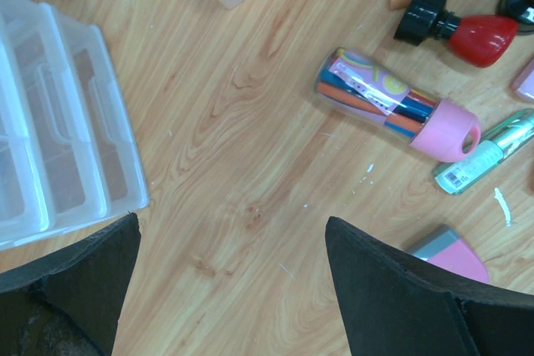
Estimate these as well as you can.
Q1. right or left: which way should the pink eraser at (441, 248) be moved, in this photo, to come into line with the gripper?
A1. Left.

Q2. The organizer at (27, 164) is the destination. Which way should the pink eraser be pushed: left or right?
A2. Left.

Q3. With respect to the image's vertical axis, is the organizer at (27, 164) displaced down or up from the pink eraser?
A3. Up.

